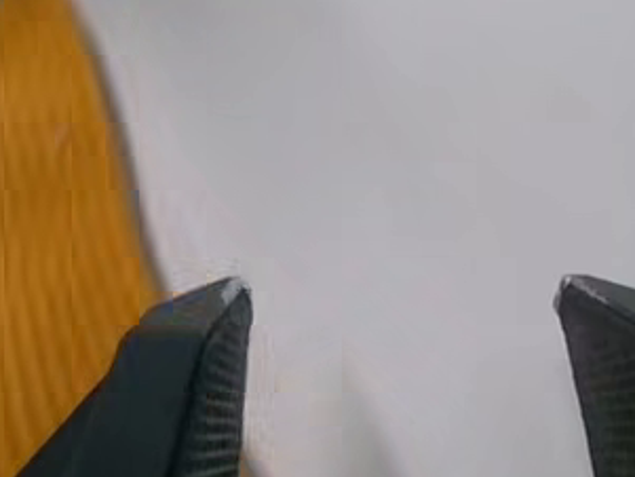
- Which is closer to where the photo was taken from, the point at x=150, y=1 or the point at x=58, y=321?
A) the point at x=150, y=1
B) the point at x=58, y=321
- B
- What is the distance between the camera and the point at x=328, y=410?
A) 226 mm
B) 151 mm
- B
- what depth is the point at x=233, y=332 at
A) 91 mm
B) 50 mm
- A
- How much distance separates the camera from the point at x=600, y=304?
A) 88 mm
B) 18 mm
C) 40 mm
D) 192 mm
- A
